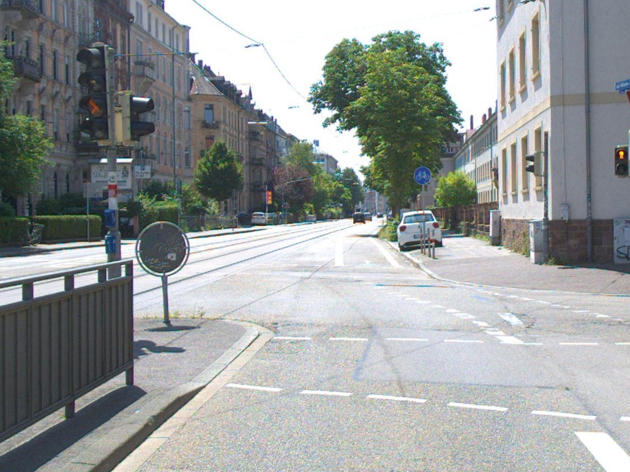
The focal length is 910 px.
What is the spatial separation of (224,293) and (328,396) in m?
9.63

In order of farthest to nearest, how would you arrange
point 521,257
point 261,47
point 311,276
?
point 521,257
point 261,47
point 311,276

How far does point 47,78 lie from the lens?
59.3 metres

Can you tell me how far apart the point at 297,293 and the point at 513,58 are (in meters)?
15.4

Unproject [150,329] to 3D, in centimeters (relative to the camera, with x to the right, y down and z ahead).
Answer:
(-204, 111, 1165)

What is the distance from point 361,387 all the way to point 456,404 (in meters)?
0.99

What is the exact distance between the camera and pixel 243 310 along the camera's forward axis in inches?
549

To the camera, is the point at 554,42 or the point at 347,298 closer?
the point at 347,298

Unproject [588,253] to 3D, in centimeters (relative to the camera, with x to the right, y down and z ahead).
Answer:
(686, 42, 2227)

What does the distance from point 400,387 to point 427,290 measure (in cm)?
985

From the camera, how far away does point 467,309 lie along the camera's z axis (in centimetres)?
1400

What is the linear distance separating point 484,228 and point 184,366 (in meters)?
33.3

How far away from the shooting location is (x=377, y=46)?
5982cm

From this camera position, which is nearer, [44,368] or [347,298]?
[44,368]

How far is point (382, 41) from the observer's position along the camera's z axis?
207ft

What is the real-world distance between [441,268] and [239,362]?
16.2m

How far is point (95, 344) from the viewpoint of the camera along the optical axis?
22.6ft

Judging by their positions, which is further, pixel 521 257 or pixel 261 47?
pixel 521 257

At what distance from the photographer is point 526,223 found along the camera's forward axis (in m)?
27.3

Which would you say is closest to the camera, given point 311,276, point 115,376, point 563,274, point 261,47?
point 115,376

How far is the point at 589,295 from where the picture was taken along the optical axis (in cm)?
1697

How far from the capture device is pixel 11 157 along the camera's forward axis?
38.1m

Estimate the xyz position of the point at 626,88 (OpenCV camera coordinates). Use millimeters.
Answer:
(6391, -2883, 18081)
